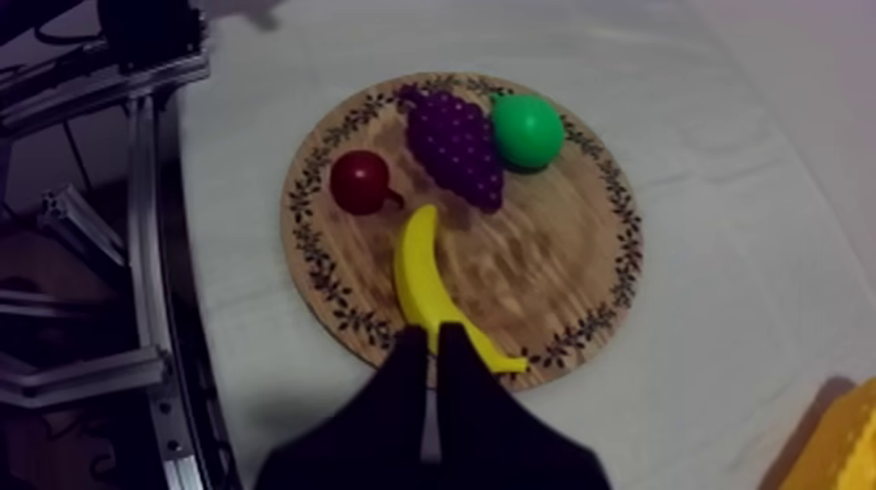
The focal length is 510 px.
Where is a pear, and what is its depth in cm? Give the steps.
Location: (528, 132)
Endpoints: (527, 94), (527, 171)
Span in pixels = 171 - 94 = 77 px
Physical span ≈ 6.6 cm
Distance from the camera = focal length * physical span / span in pixels = 510 * 6.6 / 77 = 43.7 cm
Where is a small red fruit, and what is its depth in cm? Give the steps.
Location: (357, 181)
Endpoints: (350, 151), (369, 213)
Span in pixels = sqrt((369 - 350)^2 + (213 - 151)^2) = 65 px
Physical span ≈ 5.1 cm
Distance from the camera = focal length * physical span / span in pixels = 510 * 5.1 / 65 = 40.0 cm
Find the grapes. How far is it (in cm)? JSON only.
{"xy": [456, 145], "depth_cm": 39.3}
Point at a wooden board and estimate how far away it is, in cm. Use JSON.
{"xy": [575, 261], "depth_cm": 40.8}
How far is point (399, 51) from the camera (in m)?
0.488
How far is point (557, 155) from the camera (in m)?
0.455
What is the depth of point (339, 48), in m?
0.479
